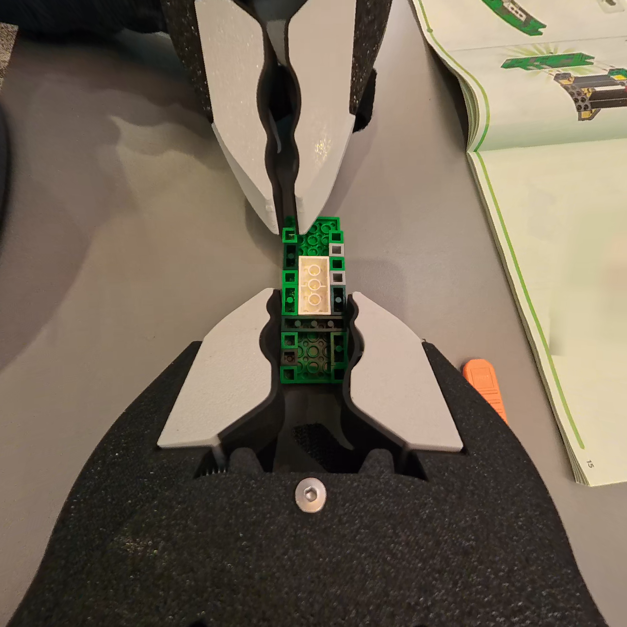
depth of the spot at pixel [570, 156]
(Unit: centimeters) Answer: About 17.6 cm
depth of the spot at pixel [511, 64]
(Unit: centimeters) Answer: About 18.1 cm
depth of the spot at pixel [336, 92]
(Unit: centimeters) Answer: About 10.9 cm
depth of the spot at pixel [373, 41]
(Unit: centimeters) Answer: About 10.3 cm
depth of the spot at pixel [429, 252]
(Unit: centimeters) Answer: About 15.9 cm
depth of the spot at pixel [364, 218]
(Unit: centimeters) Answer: About 16.5 cm
